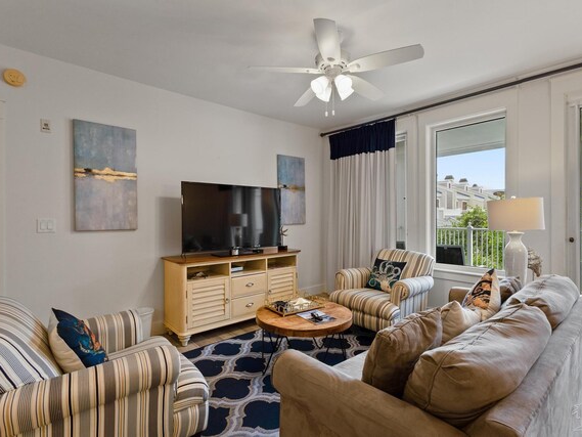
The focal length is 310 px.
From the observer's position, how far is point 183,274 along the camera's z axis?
297 centimetres

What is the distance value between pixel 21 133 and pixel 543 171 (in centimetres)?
458

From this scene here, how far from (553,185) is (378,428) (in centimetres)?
294

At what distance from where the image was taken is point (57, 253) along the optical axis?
2.75 m

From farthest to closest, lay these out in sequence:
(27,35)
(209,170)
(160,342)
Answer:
(209,170)
(27,35)
(160,342)

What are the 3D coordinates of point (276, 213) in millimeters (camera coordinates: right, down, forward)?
(-177, -66, 3892)

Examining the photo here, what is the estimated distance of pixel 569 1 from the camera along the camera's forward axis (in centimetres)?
187

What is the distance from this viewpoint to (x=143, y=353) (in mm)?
1341

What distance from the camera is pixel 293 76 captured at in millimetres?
2932

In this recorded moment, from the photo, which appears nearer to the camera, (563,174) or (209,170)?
(563,174)

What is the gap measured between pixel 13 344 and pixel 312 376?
1.16 m

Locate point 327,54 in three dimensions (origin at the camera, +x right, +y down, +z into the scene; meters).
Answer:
(0.26, -1.12, 2.09)

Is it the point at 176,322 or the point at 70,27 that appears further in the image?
the point at 176,322

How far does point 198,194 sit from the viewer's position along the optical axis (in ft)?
10.7

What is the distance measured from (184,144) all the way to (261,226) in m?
1.28

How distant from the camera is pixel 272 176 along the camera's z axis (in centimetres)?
427

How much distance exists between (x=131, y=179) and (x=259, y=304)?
1899mm

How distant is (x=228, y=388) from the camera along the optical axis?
7.24 ft

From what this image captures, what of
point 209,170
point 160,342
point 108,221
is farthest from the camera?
point 209,170

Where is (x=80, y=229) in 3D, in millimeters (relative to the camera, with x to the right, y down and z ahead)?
(-1900, 101, 2833)

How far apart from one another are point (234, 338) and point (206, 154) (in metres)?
2.09

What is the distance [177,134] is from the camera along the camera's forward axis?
344 centimetres
